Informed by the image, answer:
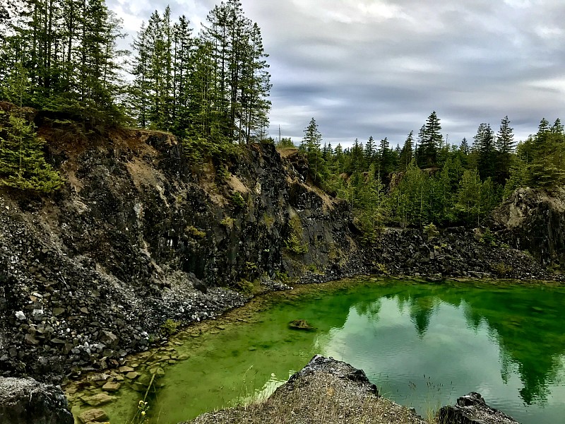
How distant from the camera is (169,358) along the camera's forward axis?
17.2m

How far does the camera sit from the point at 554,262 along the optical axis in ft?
149

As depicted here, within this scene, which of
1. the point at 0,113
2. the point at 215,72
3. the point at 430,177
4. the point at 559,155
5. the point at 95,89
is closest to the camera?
the point at 0,113

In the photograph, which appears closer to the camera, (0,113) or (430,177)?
(0,113)

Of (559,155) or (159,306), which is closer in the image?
(159,306)

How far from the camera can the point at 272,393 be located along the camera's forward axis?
14.0m

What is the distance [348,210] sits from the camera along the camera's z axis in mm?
50750

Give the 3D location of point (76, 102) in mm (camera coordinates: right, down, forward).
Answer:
(-14136, -7493, 22188)

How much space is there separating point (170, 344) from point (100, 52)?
21.1 metres

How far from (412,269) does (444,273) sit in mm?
4151

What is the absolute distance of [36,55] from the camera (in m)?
23.4

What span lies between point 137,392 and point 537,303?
3687cm

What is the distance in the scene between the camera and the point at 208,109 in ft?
109

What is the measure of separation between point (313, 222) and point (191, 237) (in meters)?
19.8

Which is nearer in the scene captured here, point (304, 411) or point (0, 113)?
point (304, 411)

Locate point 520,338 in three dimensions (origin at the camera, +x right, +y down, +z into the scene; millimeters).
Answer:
(17169, 9159, 23344)

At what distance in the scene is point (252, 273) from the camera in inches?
1223

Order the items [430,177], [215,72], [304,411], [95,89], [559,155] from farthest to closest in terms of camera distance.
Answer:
1. [430,177]
2. [559,155]
3. [215,72]
4. [95,89]
5. [304,411]

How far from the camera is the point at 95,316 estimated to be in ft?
55.6

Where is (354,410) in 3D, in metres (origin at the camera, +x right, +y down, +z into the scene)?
(2.65, 7.28, 11.84)

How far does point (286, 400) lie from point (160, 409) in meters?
5.15

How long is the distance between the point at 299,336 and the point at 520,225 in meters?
43.5

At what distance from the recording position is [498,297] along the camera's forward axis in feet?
113
